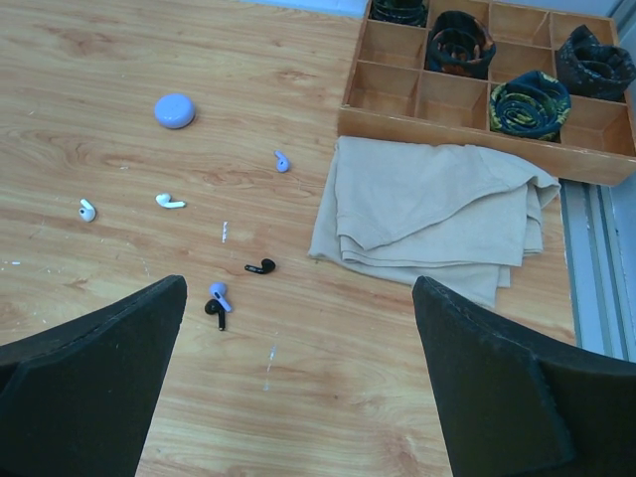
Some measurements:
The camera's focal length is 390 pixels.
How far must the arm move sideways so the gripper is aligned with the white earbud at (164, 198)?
In the left-right direction, the white earbud at (164, 198) is displaced from the claw by 16.5 centimetres left.
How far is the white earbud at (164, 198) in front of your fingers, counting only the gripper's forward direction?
Only counting the approach direction, the white earbud at (164, 198) is forward of the fingertip plane by 23.4 centimetres.
